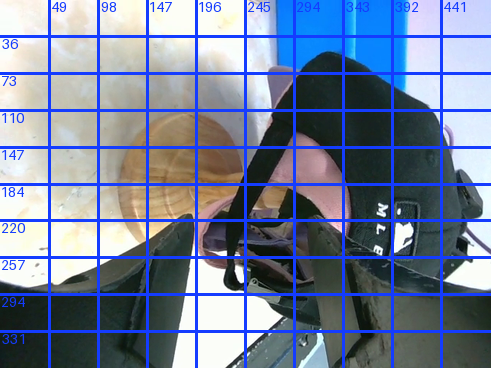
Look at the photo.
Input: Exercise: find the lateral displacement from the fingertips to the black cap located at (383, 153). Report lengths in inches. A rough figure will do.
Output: 3 inches to the right
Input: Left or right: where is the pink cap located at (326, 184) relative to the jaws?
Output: right
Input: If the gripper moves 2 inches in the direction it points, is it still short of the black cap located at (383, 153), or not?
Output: no
